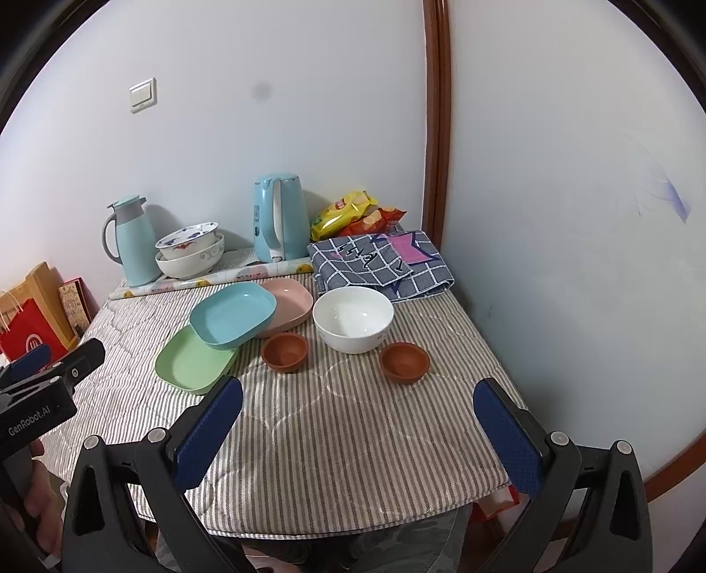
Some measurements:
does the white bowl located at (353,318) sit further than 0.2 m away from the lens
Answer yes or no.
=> Yes
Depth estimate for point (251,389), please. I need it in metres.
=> 0.357
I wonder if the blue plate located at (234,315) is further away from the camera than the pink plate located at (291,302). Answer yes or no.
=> No
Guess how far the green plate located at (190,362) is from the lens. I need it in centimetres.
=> 38.6
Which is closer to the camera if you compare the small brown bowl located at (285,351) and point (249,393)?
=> point (249,393)
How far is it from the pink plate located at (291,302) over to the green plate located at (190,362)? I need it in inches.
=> 8.9
